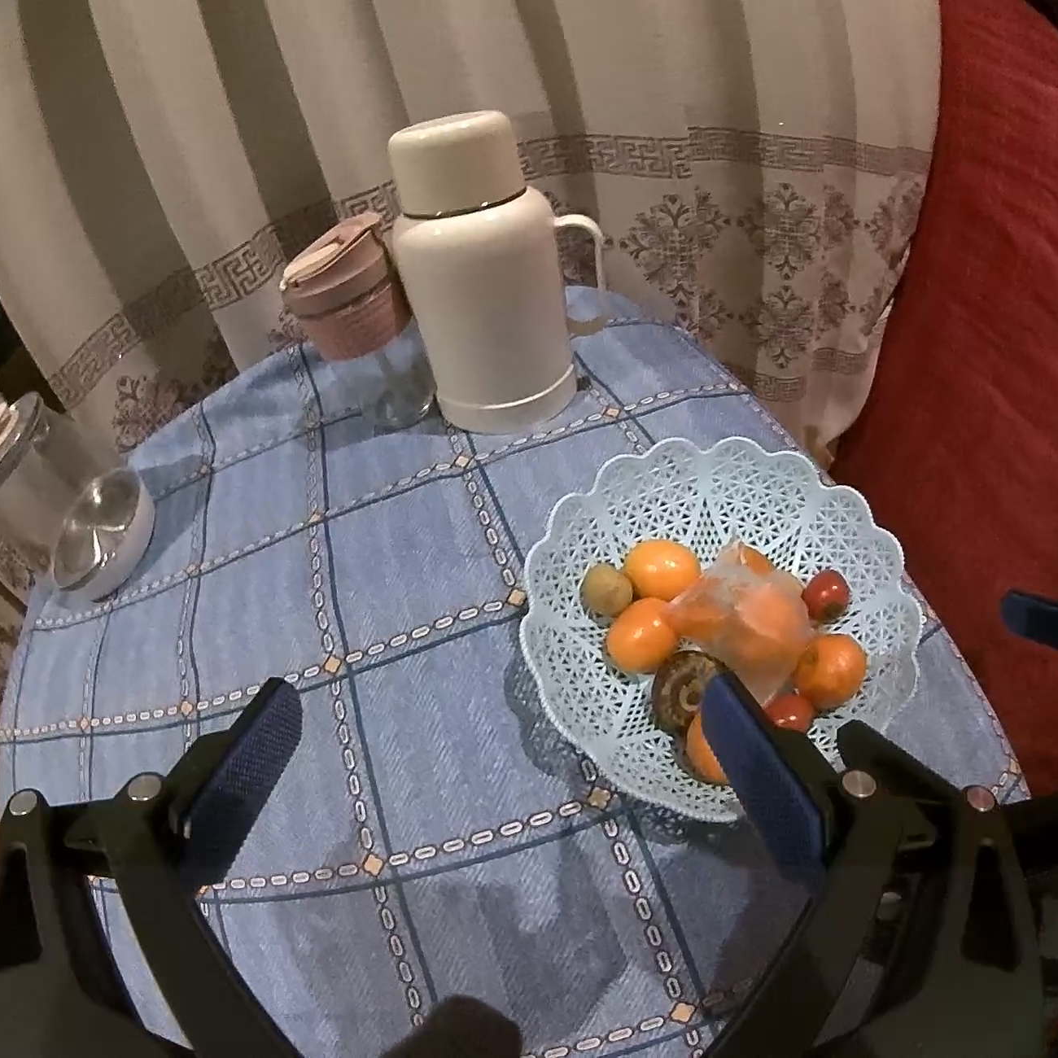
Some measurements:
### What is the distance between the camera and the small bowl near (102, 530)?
Roughly 400 millimetres from the viewpoint.

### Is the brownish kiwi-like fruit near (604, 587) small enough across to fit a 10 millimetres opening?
Nope

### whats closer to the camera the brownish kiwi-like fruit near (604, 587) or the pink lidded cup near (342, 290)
It looks like the brownish kiwi-like fruit is nearer.

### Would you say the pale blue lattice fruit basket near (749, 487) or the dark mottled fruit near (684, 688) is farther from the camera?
The pale blue lattice fruit basket, it's more distant.

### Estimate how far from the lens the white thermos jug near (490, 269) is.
298 millimetres, roughly.

